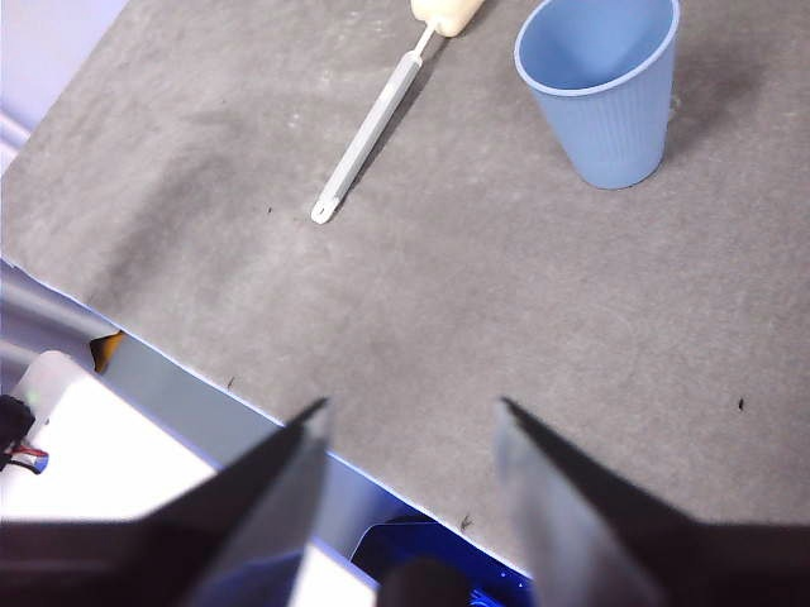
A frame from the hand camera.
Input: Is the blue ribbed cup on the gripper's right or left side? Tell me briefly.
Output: From what I can see, right.
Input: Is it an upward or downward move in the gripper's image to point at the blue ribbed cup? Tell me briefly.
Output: Direction: up.
